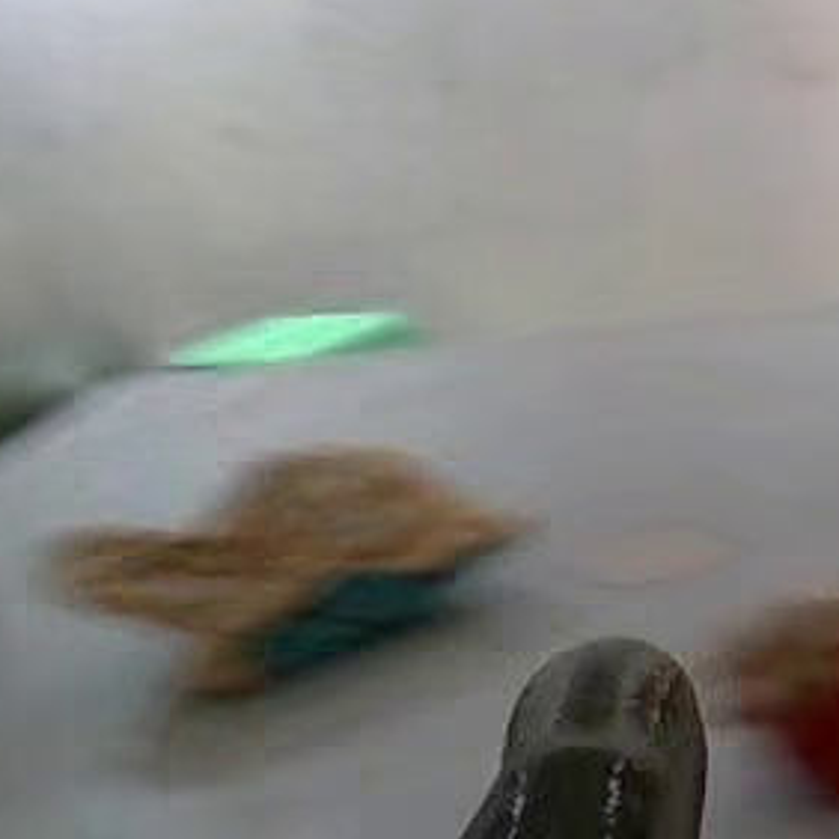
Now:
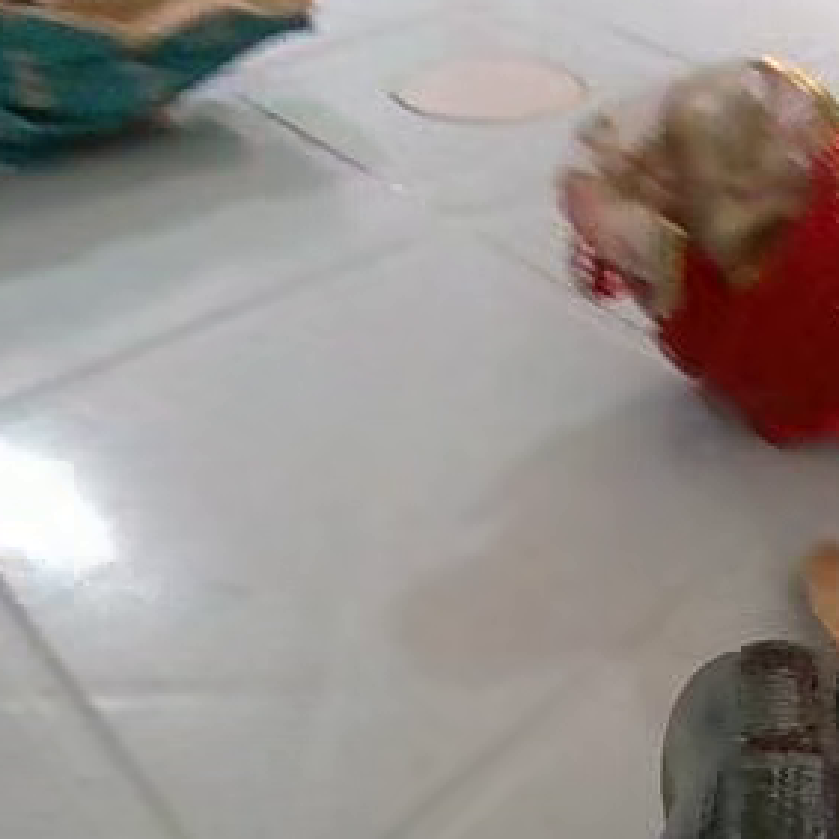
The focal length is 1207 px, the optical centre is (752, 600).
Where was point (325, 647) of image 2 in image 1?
out of view
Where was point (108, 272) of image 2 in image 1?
[414, 724]
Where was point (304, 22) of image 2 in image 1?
[525, 535]
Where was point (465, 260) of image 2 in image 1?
hidden
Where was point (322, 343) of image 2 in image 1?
hidden
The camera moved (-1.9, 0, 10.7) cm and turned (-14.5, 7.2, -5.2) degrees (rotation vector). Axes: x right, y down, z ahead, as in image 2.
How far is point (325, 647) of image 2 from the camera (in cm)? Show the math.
In image 1: out of view, so can't triangulate
Depth by eye ≈ 15.1 cm
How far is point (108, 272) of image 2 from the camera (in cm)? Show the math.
In image 1: (414, 724)
Lens distortion: small
With the camera's turn undone = (414, 724) rotated by (14.5, -7.2, 5.2) degrees = (243, 375)
Disparity in x = 243 - 108 = 135 px
Pixels from centre = 243 - 752 = -509 px
Depth = (focal length * move right - pixels from centre * move ahead) / disparity = (1207 * (-1.9) - (-509) * 10.7) / 135 = (-2293.3 - (-5446.3)) / 135 = 3153 / 135 = 23.4 cm
